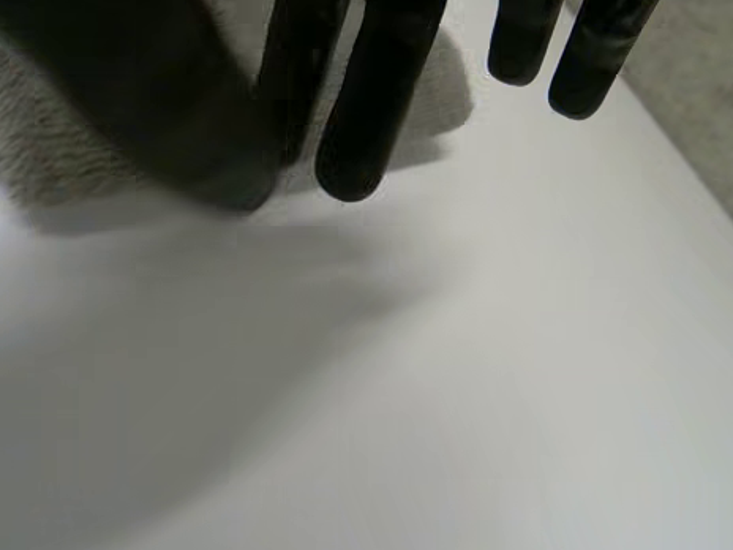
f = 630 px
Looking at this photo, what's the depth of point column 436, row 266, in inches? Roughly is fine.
12 inches
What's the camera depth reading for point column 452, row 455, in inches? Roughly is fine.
10 inches
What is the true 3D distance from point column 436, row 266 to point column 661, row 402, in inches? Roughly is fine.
7 inches
